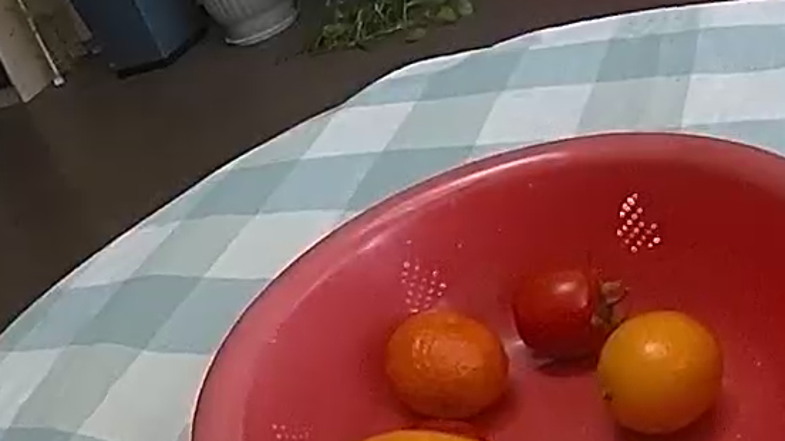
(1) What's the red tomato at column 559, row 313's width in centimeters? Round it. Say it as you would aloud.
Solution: four centimetres
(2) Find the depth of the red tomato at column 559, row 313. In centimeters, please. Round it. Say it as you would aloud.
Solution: twenty-eight centimetres
